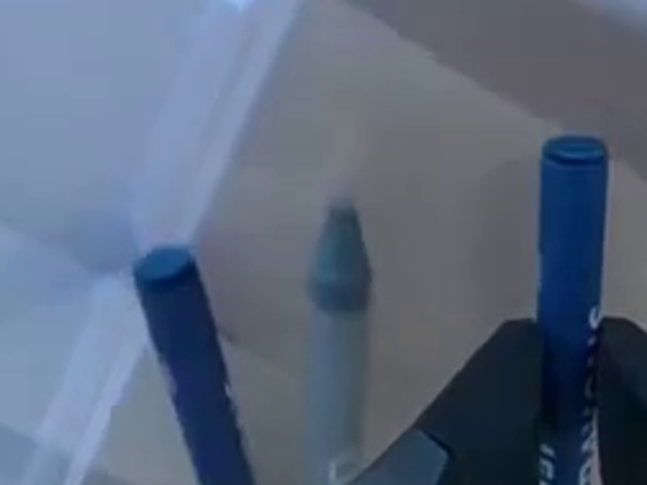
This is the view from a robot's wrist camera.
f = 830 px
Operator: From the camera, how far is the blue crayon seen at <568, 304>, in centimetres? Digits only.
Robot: 9
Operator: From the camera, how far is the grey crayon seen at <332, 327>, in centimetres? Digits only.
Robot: 12
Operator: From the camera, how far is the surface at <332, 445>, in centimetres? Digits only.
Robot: 13
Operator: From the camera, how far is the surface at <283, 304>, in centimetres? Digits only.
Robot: 12
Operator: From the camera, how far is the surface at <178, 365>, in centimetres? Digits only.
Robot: 12
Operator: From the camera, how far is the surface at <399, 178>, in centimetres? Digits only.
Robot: 11
